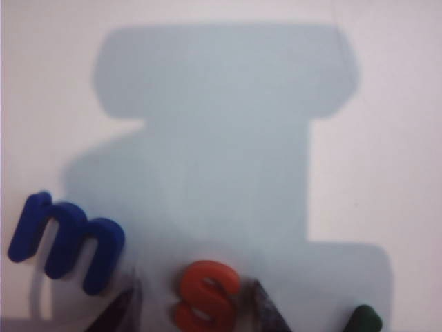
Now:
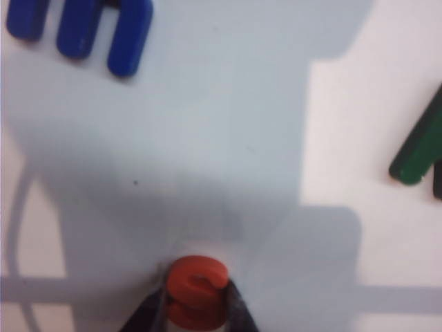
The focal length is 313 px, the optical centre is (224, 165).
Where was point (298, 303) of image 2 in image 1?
out of view
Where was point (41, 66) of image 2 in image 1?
[32, 275]
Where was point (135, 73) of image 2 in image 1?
[107, 285]
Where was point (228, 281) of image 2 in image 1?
on the gripper
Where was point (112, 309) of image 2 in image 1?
out of view
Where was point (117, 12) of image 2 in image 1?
[96, 241]
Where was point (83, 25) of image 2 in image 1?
[68, 254]
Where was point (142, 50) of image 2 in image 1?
[114, 269]
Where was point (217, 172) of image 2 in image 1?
out of view
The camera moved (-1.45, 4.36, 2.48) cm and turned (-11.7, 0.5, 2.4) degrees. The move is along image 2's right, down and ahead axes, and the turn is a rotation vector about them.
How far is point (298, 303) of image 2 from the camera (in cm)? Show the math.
In image 1: out of view, so can't triangulate
Estimated depth ~ 10.2 cm
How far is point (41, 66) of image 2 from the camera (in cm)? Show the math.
In image 1: (32, 275)
Lens distortion: small
Without the rotation = (32, 275) rotated by (11.7, -0.5, -2.4) degrees = (41, 215)
Disparity in y = 215 - 66 = 149 px
Pixels from centre = 215 - 165 = 50 px
Depth = (focal length * move down - pixels from centre * move ahead) / disparity = (313 * 4.36 - 50 * 2.48) / 149 = (1364.68 - 124) / 149 = 1240.68 / 149 = 8.3 cm
